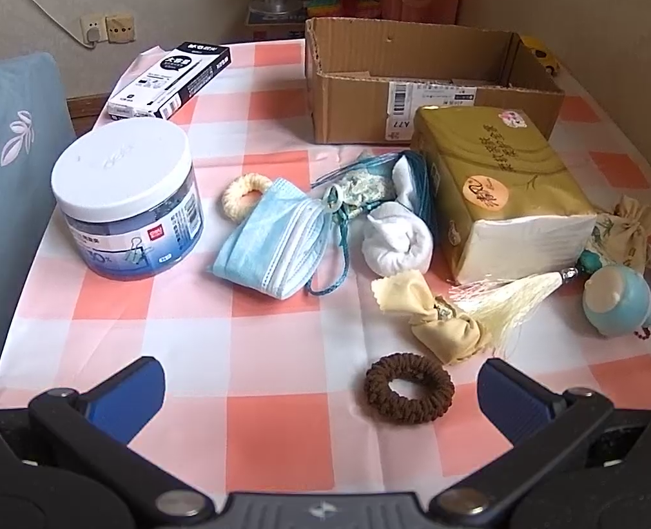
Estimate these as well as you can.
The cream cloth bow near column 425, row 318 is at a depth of 27.1 cm.
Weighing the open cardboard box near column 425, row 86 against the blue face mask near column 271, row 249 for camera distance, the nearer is the blue face mask.
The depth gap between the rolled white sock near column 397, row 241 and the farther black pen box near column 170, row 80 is 16.6 cm.
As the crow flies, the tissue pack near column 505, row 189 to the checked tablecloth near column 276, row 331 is 17.0 cm.
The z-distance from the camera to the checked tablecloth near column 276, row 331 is 29.1 cm.
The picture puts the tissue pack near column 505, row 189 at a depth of 28.9 cm.
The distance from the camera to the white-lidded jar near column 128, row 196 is 26.9 cm.
